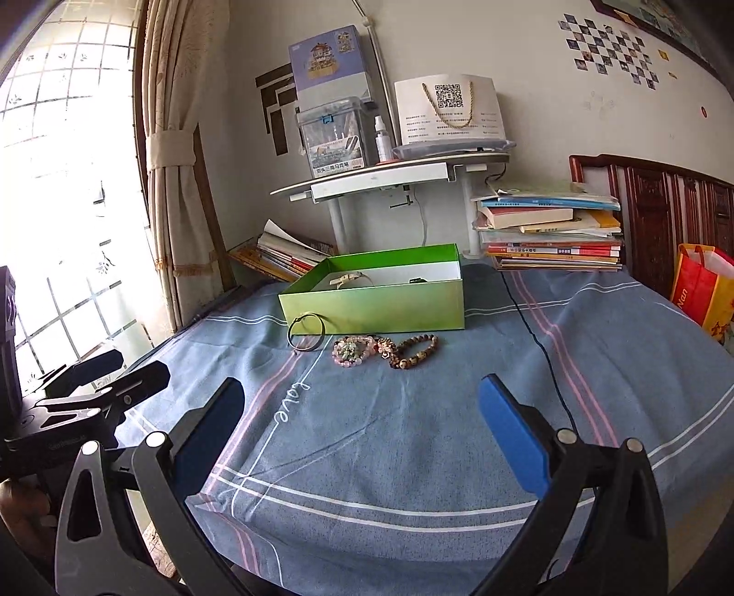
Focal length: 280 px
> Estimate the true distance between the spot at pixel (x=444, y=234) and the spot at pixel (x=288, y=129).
55.3 centimeters
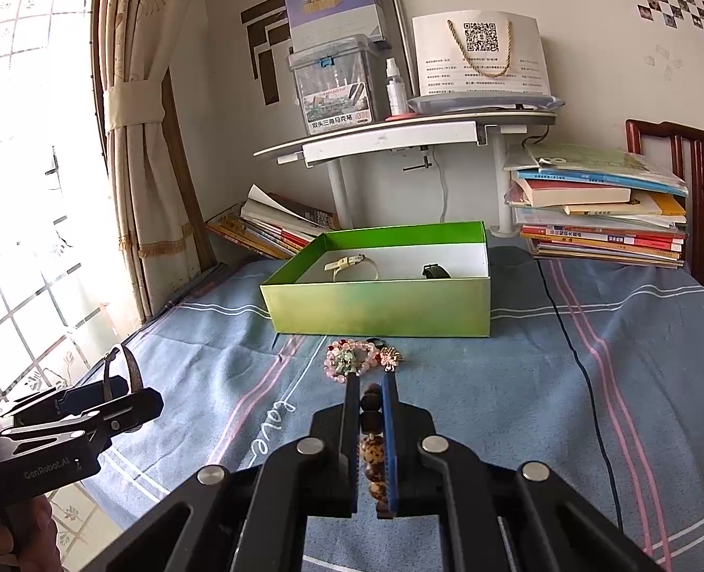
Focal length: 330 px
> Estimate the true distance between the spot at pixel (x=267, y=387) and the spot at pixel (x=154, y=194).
46.0 centimeters
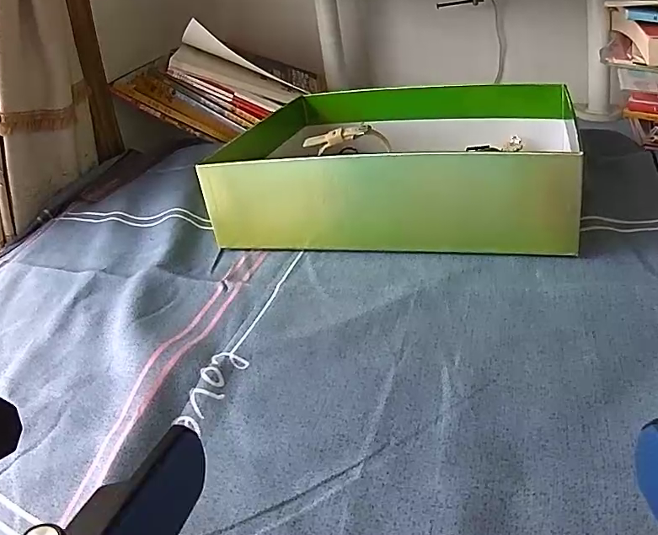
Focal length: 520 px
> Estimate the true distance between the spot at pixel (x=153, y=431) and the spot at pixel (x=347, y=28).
62.6 centimeters
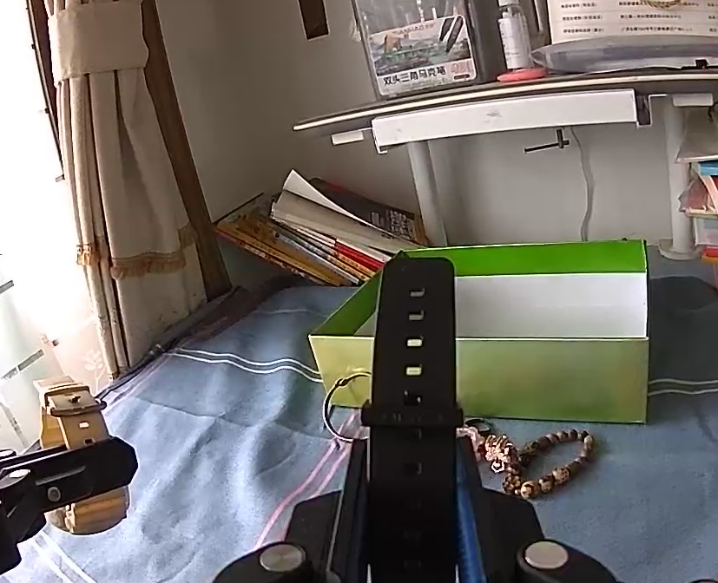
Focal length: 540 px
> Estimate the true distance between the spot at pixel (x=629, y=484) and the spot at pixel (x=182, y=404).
44.5 centimeters
